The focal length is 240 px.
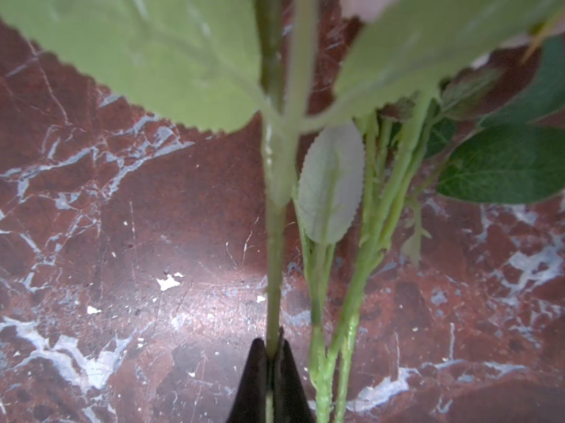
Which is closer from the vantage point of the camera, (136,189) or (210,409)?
(136,189)

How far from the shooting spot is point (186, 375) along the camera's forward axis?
0.14 metres

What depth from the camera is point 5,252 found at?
5.01 inches

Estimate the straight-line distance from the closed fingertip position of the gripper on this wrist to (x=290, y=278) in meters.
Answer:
0.04

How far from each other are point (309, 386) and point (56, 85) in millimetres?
202

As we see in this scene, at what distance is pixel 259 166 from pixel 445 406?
0.16m

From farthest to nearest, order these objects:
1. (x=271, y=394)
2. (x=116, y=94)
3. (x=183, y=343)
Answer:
(x=183, y=343), (x=116, y=94), (x=271, y=394)

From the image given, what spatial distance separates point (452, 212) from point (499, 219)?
0.076ft

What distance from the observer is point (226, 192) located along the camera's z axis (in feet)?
0.40

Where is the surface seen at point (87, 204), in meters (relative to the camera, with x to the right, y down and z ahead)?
(-0.106, -0.004, 0.123)

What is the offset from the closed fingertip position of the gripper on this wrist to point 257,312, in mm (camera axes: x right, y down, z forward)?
(-9, 1, 37)

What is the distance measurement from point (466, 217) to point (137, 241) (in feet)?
0.56

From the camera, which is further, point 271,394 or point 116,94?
point 116,94

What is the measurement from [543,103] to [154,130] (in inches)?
6.55

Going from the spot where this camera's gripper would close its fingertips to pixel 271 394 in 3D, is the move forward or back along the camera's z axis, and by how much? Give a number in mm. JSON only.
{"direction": "back", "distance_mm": 18}

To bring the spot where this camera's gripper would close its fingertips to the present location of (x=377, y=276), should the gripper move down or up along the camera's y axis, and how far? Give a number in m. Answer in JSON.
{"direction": "up", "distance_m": 0.019}

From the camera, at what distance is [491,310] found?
0.13m

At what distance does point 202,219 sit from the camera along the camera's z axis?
0.406 feet

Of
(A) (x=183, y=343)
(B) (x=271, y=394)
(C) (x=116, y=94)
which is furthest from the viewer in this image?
(A) (x=183, y=343)

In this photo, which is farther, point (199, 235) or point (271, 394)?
point (199, 235)

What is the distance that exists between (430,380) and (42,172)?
0.782ft

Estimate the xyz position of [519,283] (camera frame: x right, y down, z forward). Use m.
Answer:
(0.120, 0.034, 0.128)

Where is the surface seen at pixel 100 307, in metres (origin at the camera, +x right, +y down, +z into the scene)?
(-0.107, 0.053, 0.132)

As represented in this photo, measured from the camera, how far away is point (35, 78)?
0.11 metres

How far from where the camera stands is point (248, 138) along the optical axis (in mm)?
117

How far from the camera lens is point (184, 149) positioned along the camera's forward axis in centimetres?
11.8

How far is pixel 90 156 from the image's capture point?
11.9 cm
